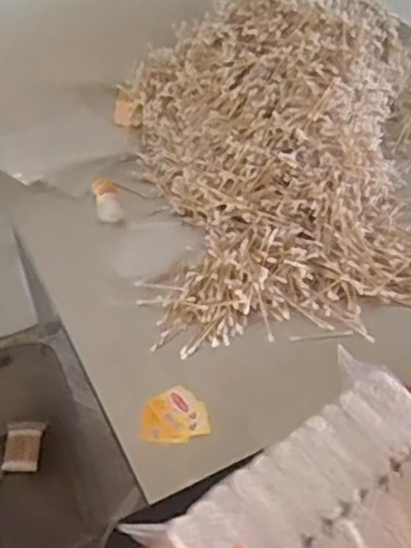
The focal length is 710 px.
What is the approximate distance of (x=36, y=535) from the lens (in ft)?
3.51

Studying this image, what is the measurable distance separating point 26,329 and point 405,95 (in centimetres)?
76.3

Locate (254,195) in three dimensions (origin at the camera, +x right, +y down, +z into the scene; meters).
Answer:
(0.059, -0.095, 0.867)

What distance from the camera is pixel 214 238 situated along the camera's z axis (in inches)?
34.61

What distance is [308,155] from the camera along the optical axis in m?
0.87

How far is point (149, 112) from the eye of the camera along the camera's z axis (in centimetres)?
99.5

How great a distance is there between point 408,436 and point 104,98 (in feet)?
2.46

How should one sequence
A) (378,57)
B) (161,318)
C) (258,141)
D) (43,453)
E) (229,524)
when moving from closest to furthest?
(229,524)
(161,318)
(258,141)
(378,57)
(43,453)

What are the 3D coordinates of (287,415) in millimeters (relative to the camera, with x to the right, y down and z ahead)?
(84, 145, 719)

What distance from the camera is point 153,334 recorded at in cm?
79.1

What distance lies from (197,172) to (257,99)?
11.6 centimetres

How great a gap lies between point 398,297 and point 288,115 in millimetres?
257

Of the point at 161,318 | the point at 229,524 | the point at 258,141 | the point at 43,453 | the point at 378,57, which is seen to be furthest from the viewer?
the point at 43,453

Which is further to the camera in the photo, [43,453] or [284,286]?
[43,453]

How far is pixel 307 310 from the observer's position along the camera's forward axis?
0.80 m

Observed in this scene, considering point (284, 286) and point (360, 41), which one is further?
point (360, 41)

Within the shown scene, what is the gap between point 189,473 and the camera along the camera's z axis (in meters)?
0.67

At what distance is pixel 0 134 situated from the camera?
38.29 inches

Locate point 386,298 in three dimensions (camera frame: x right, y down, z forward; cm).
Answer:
(20.9, 2.8, 81.6)

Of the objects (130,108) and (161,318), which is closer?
(161,318)

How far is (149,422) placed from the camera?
0.70 metres

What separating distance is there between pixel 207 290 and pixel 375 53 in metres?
0.41

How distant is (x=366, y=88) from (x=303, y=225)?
0.678ft
